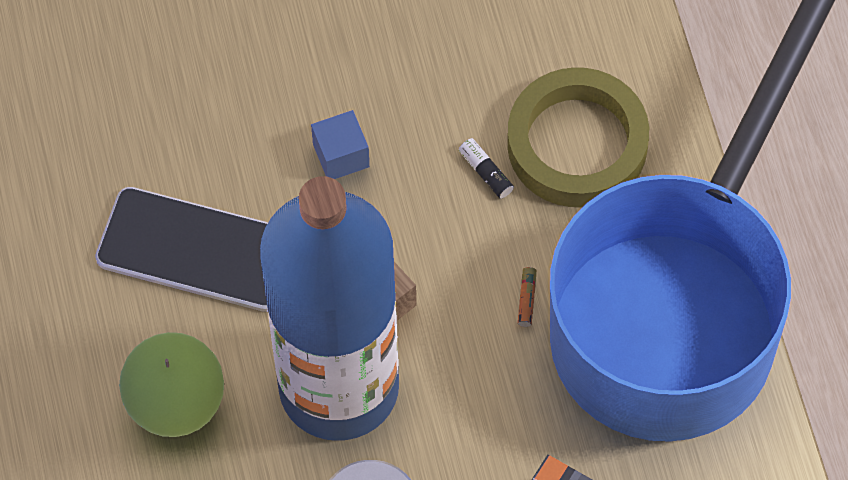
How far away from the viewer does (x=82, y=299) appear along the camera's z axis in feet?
7.520

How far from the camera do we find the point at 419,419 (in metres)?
2.249

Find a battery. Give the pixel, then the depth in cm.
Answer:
(486, 168), 231.9 cm

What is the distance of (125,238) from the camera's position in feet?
7.558

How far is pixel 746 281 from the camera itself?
90.11 inches

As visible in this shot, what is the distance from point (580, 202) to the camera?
231.2 cm

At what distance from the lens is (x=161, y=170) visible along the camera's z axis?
2337 mm

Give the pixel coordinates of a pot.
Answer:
[678, 283]

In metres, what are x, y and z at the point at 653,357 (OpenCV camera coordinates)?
(0.167, 0.086, 2.264)

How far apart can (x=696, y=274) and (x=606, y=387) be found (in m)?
0.155

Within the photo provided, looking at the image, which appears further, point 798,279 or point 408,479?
point 798,279

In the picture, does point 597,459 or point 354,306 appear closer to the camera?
point 354,306

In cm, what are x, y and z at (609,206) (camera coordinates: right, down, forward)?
(13.4, -2.4, 223.9)

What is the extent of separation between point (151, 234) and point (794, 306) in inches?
37.31

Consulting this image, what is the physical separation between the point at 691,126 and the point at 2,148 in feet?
1.708

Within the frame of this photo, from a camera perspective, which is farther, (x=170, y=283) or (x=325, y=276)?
(x=170, y=283)

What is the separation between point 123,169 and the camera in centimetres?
233.7

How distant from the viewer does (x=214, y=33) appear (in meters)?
2.386
